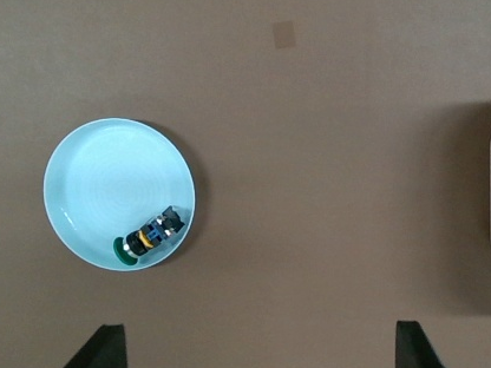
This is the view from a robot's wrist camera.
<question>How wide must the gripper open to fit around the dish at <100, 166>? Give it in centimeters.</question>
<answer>Somewhere near 18.6 cm.</answer>
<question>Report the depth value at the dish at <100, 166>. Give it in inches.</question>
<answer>21.9 in or so.</answer>
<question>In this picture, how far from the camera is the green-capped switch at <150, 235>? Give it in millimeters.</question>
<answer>Estimated at 523 mm.</answer>
